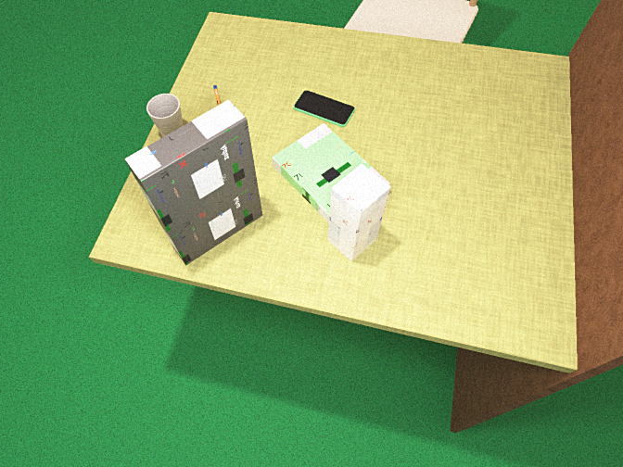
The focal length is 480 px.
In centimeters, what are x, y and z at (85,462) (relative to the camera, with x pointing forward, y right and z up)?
(156.6, -76.3, -77.6)

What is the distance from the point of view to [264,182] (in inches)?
42.28

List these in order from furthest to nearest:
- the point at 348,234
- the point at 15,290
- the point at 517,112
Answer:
the point at 15,290
the point at 517,112
the point at 348,234

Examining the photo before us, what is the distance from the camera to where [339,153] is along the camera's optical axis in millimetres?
1070

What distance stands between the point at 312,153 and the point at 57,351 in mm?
1332

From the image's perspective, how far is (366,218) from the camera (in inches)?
33.69

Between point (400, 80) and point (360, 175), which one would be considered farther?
point (400, 80)

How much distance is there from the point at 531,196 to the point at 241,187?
62.0 centimetres

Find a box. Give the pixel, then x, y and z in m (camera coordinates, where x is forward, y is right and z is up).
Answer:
(201, 181), at (0.803, -0.187, 0.089)

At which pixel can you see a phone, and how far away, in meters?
(324,108), 1.167 meters

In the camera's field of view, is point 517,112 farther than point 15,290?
No

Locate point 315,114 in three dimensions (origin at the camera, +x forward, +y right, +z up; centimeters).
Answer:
(115.8, 1.0, 28.8)

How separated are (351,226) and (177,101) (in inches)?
20.18

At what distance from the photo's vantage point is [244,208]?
958 millimetres

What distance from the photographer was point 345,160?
1.060m

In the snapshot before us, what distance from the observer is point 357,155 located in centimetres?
106.7

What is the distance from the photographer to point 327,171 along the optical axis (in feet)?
3.431

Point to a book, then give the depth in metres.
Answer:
(318, 166), 1.053 metres

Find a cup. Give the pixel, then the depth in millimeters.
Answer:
(163, 109), 1103 millimeters

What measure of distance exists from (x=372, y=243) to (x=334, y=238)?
0.084 m

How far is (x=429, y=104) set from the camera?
46.60 inches
